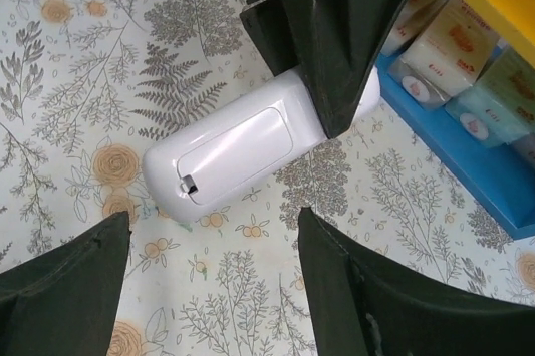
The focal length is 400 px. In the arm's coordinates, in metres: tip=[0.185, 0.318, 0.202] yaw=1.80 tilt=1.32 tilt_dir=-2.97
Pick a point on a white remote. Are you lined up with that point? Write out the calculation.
White remote: pixel (204, 164)
Going straight down, the gripper lands at: (164, 290)
Error right in the picture ~ 0.002 m
Error up in the picture ~ 0.038 m
Picture right, in the arm's axes = (cos(yaw), sin(yaw)) = (cos(1.80), sin(1.80)) = (-0.227, 0.974)
Picture up, in the arm's axes = (-sin(yaw), cos(yaw)) = (-0.974, -0.227)
Move = error right * picture right + error up * picture up = 0.002 * (-0.227, 0.974) + 0.038 * (-0.974, -0.227) = (-0.037, -0.007) m
Goal = tip + move = (0.185, 0.318) + (-0.037, -0.007) = (0.148, 0.311) m
Length of the move = sqrt((-0.037)**2 + (-0.007)**2) = 0.038 m
Lined up (within 0.02 m)? 0.038 >= 0.02, so no
